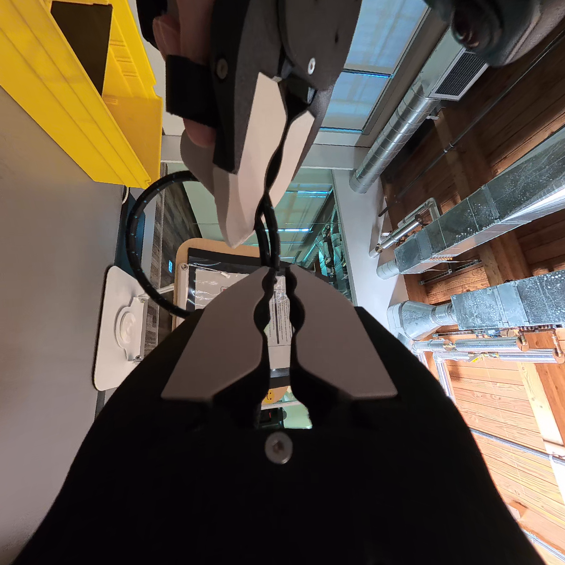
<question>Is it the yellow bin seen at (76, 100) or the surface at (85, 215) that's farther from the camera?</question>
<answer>The surface at (85, 215)</answer>
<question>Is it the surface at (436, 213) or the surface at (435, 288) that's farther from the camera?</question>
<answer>The surface at (435, 288)</answer>
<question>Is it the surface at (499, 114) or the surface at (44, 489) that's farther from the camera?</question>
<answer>The surface at (499, 114)</answer>
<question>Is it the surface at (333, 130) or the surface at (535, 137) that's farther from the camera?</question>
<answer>The surface at (333, 130)</answer>
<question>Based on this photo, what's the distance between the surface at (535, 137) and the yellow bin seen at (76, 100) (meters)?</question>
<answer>3.10 meters</answer>
